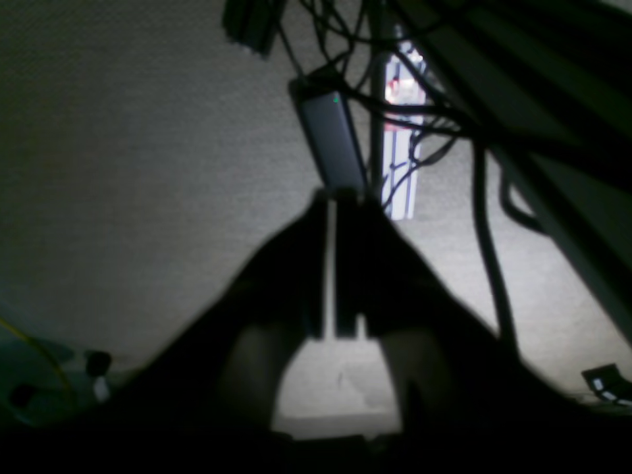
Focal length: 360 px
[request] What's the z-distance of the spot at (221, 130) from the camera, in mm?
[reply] 661 mm
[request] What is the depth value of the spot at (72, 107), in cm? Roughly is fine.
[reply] 64 cm
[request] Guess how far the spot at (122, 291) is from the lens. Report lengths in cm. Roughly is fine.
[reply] 93 cm
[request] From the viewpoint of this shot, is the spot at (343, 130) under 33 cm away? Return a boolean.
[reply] false
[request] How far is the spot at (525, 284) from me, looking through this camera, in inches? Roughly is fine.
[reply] 39 in
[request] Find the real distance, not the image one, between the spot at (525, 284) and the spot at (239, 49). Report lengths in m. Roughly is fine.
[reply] 0.93 m
